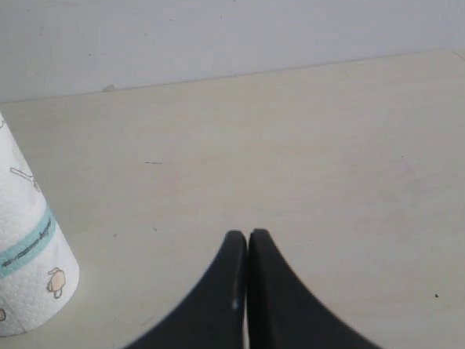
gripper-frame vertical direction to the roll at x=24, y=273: down
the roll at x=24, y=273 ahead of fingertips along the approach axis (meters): 0.138
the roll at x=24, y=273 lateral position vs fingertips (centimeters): 16.3 to the left
